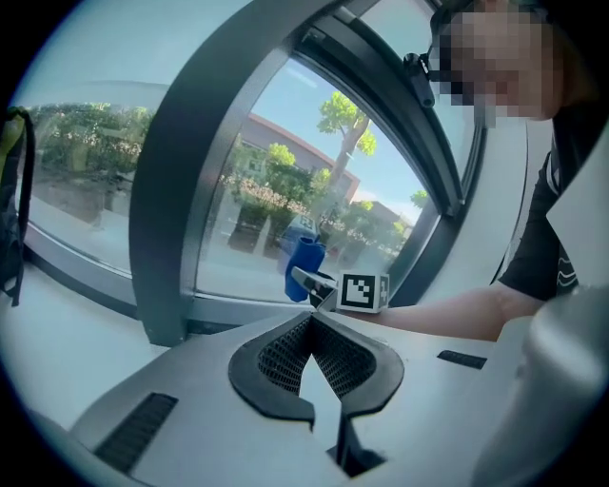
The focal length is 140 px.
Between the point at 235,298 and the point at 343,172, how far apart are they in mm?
434

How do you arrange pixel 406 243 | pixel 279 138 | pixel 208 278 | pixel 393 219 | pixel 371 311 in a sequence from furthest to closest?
1. pixel 406 243
2. pixel 393 219
3. pixel 208 278
4. pixel 279 138
5. pixel 371 311

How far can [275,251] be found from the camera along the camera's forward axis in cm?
35.8

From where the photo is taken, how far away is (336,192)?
361 millimetres

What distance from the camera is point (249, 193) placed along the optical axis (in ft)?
0.92

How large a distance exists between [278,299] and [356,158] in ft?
1.53

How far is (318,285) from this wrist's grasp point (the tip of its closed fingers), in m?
0.16

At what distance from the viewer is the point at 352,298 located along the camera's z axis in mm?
213

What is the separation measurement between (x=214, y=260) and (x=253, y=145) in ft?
0.87

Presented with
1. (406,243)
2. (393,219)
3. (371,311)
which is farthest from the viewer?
(406,243)

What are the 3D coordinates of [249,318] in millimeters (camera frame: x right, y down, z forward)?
(-142, 187, 318)

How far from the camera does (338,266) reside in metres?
0.48

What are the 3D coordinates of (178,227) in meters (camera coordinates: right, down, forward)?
(-0.146, -0.017, 0.130)

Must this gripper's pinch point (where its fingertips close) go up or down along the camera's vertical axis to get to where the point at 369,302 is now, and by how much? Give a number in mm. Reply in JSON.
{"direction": "down", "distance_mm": 39}

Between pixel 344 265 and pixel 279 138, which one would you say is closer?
pixel 279 138

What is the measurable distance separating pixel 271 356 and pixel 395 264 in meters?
0.73

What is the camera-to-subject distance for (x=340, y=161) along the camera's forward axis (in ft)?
1.07

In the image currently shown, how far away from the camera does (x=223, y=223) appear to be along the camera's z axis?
11.04 inches

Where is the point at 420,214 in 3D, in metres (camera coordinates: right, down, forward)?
(0.507, -0.127, 0.545)

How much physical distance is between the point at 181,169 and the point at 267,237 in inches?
9.29

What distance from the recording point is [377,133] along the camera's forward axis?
1.032ft

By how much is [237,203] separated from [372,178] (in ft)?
1.21

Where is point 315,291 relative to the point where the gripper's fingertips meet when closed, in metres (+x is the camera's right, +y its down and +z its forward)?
(0.007, 0.041, 0.159)

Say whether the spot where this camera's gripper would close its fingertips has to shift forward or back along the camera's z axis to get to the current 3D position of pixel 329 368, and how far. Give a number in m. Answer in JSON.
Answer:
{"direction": "back", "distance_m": 0.030}

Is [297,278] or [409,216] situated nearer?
[297,278]

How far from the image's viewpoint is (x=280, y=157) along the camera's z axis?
0.894 ft

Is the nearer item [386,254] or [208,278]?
[208,278]
